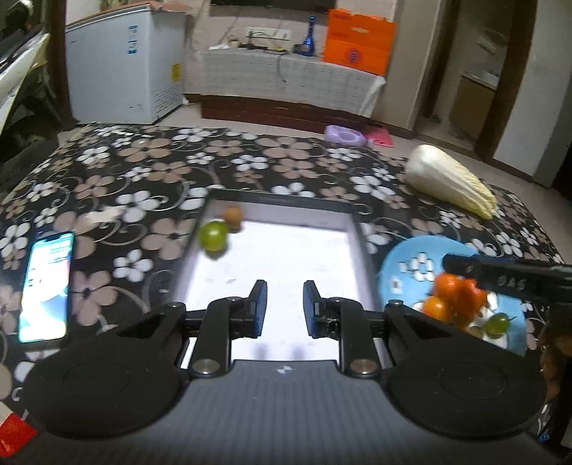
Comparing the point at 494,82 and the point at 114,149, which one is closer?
the point at 114,149

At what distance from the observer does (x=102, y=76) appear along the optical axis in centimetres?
130.4

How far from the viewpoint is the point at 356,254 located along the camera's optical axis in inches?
11.29

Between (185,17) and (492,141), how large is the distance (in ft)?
9.857

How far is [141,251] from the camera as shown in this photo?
0.269 m

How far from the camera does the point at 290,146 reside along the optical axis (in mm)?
509

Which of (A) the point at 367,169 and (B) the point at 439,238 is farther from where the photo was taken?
(A) the point at 367,169

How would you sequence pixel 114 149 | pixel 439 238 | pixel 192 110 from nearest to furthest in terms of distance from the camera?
pixel 439 238 < pixel 114 149 < pixel 192 110

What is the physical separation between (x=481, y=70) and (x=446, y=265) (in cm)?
381.4

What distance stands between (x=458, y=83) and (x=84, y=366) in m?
3.904

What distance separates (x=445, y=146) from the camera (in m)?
2.228

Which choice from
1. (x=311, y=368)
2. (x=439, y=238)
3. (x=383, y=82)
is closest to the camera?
(x=311, y=368)

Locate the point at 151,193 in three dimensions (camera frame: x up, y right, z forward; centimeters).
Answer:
(4.5, -19.2, 34.8)

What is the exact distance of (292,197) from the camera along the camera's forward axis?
12.11 inches

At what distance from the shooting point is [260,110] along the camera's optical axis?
1705 millimetres

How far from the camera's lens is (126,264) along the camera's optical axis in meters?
0.252

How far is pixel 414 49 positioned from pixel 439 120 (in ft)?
5.666

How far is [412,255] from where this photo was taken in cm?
29.1

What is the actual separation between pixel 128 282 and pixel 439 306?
316 mm

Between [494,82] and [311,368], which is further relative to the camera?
[494,82]

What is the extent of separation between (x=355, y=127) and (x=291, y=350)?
1751 mm

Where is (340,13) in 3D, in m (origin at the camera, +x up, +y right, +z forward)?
(1.265, 0.326, 1.208)

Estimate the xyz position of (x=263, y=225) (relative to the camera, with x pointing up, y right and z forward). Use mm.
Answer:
(-1, -27, 323)
